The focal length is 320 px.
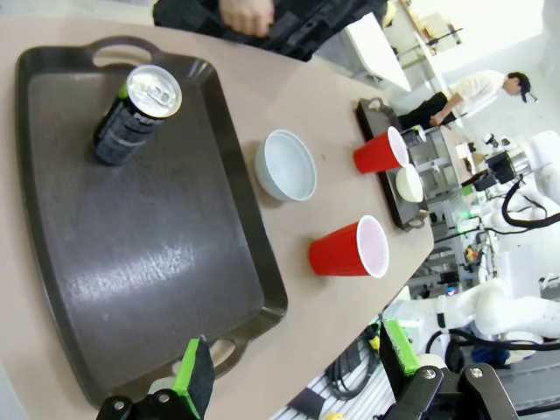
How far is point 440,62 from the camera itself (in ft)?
11.424

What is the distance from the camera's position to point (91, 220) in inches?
11.50

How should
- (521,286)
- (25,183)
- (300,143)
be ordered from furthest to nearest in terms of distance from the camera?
1. (521,286)
2. (300,143)
3. (25,183)

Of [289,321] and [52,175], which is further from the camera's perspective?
[289,321]

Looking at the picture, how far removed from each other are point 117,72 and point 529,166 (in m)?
0.901

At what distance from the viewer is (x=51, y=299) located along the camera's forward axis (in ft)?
0.789

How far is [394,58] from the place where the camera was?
136.9 centimetres

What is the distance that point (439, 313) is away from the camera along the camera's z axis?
2.978ft

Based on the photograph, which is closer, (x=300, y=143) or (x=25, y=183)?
(x=25, y=183)

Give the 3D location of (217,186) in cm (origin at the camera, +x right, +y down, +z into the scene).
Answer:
(-7.6, -4.1, 42.5)

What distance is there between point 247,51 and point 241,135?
195 mm

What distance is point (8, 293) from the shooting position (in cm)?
21.0

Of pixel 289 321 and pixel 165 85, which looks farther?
pixel 289 321

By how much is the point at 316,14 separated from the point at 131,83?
18.75 inches

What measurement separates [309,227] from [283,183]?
102 millimetres

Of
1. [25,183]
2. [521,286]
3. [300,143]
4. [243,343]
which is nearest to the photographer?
[25,183]

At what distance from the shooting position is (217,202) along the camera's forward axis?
0.420 m

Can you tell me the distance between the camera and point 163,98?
244 millimetres

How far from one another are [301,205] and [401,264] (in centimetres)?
41.5

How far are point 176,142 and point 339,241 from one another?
0.921ft

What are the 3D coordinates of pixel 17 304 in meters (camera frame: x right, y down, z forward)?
(-0.234, 0.081, 0.216)

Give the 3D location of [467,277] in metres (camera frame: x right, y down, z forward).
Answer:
(1.696, 0.532, 2.381)

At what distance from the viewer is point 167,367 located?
1.041 ft
